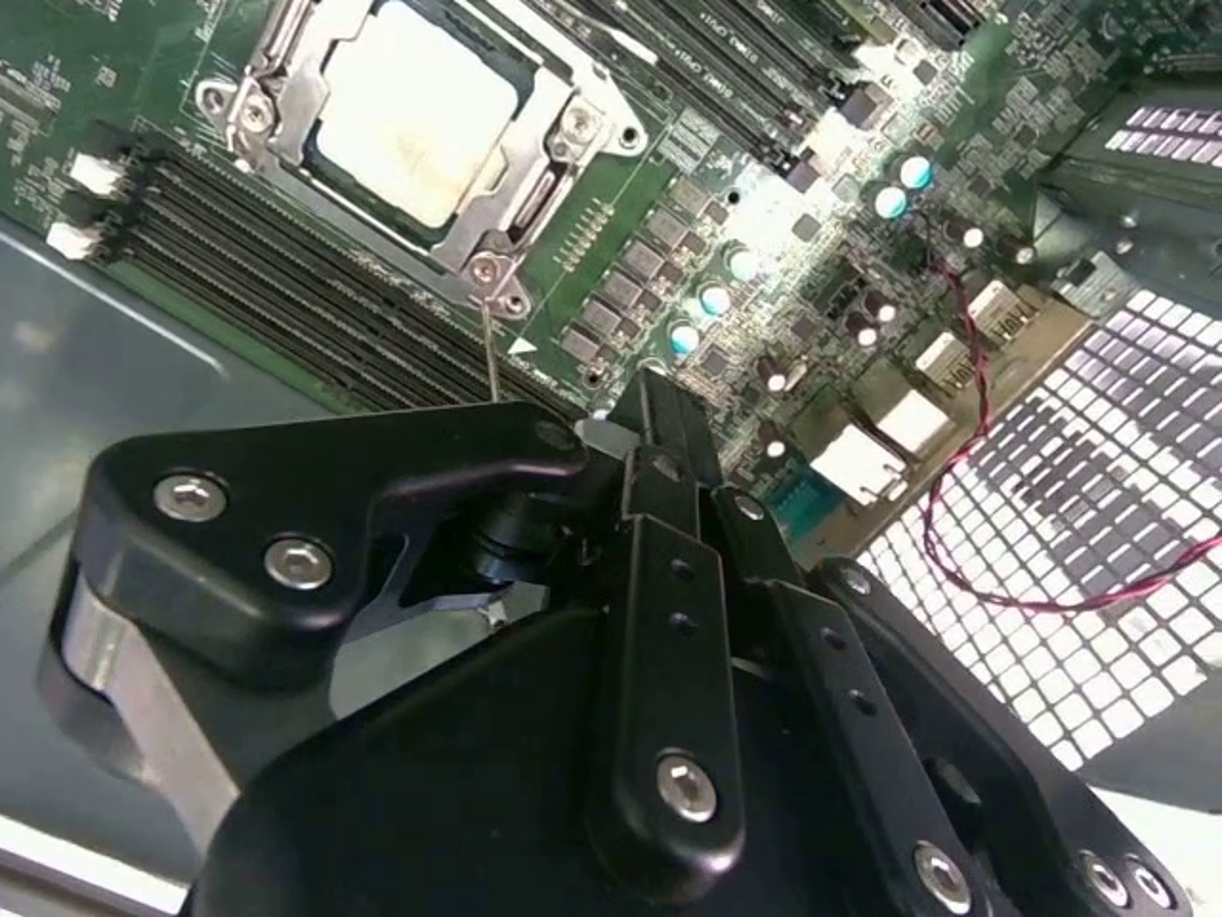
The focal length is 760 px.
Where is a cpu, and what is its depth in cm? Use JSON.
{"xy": [417, 107], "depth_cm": 19.3}
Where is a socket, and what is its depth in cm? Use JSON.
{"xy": [512, 235], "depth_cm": 21.2}
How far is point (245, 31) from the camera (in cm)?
19.2
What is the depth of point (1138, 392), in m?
0.16
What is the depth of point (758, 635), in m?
0.10
